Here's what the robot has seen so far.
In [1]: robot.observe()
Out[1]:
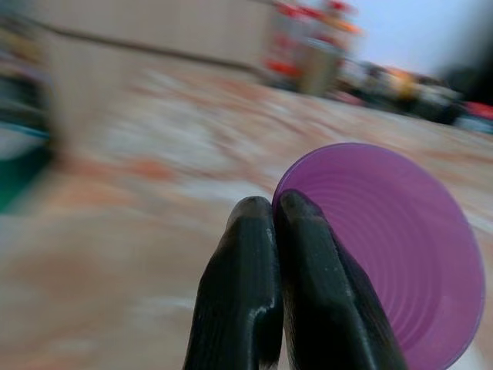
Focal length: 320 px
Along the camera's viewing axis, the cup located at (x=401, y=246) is 131 mm out.
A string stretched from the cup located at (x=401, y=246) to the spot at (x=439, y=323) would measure 31 mm.
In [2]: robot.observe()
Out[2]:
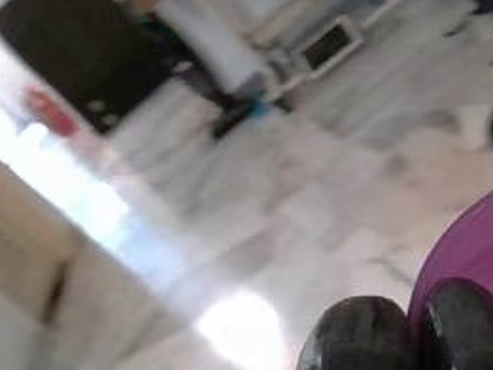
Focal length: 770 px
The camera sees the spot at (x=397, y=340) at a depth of 73 mm.
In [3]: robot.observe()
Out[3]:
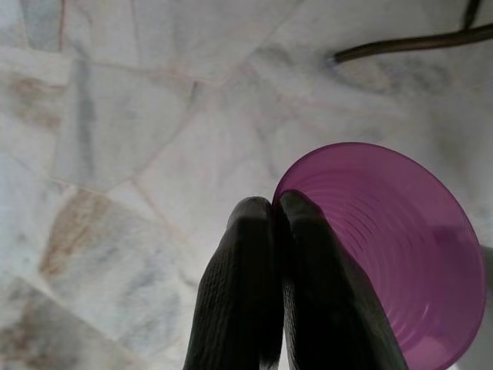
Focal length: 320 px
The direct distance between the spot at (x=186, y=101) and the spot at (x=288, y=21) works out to 307 mm.
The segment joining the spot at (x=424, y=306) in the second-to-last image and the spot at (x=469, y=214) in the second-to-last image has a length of 30 mm.
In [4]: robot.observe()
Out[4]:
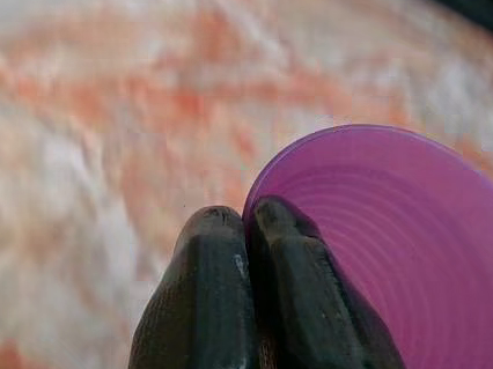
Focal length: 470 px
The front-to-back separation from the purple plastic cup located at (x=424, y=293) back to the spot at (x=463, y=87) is 472 mm.
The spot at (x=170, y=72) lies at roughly 382 mm from the camera.
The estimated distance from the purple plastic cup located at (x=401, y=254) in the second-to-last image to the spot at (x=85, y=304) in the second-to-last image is 923 mm.
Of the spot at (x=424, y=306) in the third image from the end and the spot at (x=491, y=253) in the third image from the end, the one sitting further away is the spot at (x=491, y=253) in the third image from the end.
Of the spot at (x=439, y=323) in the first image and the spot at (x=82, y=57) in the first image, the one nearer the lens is the spot at (x=439, y=323) in the first image.
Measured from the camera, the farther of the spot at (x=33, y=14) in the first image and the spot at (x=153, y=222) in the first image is the spot at (x=33, y=14) in the first image.
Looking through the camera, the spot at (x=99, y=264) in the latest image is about 252 mm away.
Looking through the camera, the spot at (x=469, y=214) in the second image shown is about 114 mm away.
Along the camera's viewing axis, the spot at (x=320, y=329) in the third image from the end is 83 mm out.
